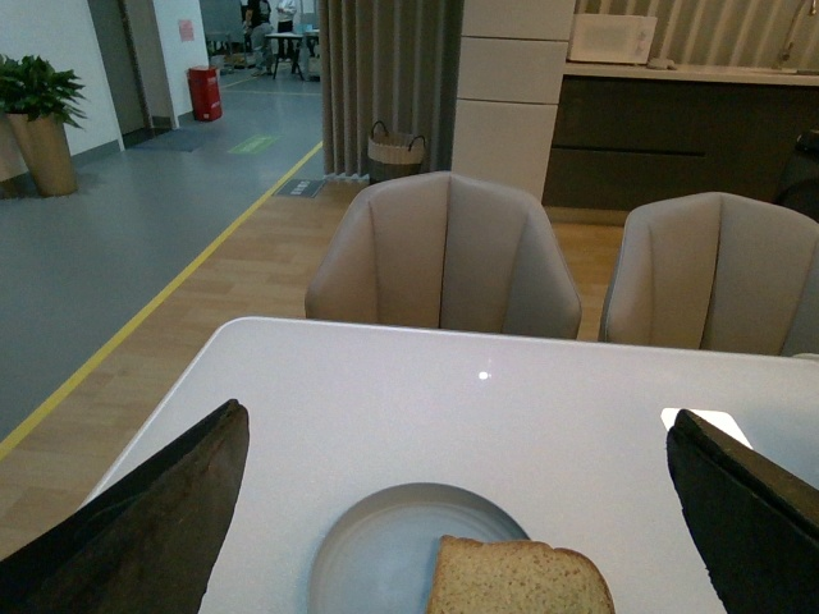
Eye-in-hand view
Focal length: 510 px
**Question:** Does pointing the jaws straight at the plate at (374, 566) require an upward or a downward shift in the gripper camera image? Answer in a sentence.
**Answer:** To point straight at the plate at (374, 566), the robot's hand shifts in its camera picture down.

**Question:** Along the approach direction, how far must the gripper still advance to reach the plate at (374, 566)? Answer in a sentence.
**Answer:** The forward offset of the plate at (374, 566) from the gripper's fingertips along the gripper's axis is 0.202 m.

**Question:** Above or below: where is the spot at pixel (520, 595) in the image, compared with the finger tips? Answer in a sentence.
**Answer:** In the image, the spot at pixel (520, 595) is below the finger tips.

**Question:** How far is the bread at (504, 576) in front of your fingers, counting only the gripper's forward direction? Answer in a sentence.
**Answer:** The along-axis distance from the fingertips to the bread at (504, 576) works out to 0.169 m.

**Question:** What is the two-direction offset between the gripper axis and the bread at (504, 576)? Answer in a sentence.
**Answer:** The horizontal and vertical correction to target the bread at (504, 576) is 0.068 m right and 0.314 m down.

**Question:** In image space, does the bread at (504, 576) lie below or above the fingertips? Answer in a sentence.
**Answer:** The bread at (504, 576) appears below the fingertips in the 2D image.

